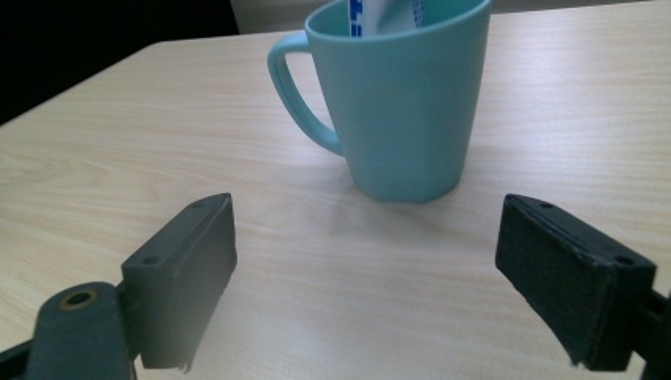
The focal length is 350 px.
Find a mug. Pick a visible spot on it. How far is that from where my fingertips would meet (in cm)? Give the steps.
Where the fingertips would meet: at (362, 209), depth ≈ 11.2 cm
Mug: at (404, 102), depth ≈ 15.4 cm
Forward = object depth - fingertip depth = 15.4 - 11.2 = 4.2 cm
Right of the fingertips ≈ 2.2 cm
Down from the fingertips ≈ -4.6 cm
Total distance = √(forward² + right² + down²) = √(4.2² + 2.2² + (-4.6)²) = 6.6 cm
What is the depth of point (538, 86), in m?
0.27
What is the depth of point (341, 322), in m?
0.16
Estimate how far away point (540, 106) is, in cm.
25.1
